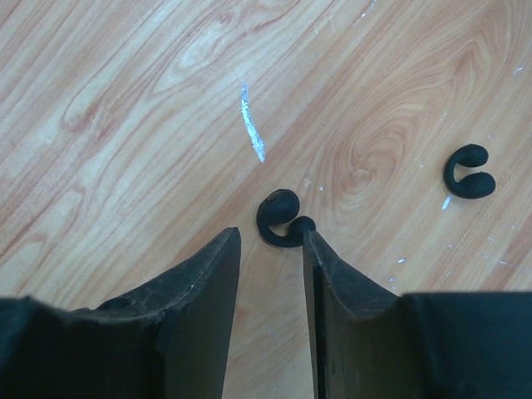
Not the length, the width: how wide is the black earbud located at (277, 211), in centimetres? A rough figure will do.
Maybe 2 cm.
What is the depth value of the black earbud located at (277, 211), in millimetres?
It's roughly 155 mm from the lens.
